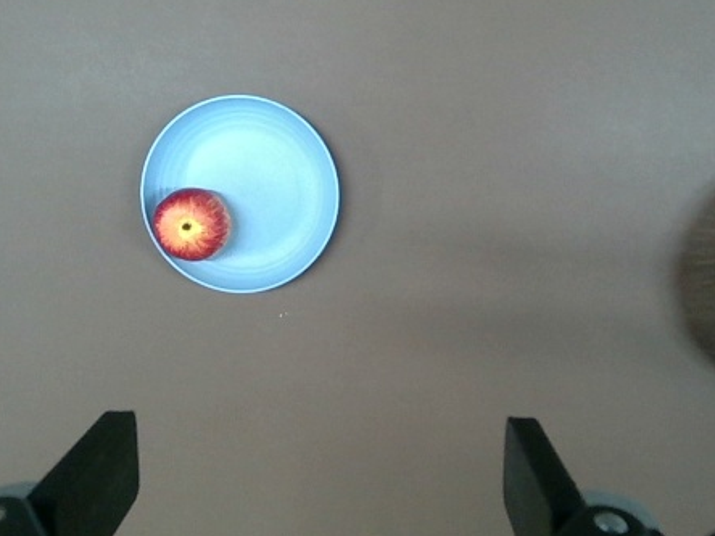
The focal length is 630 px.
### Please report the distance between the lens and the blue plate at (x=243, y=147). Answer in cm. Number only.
63.6

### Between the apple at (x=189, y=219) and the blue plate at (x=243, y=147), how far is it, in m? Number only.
0.098

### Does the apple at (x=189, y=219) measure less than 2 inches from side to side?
No

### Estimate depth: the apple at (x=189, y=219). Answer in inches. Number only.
23.1

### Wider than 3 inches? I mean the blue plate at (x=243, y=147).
Yes

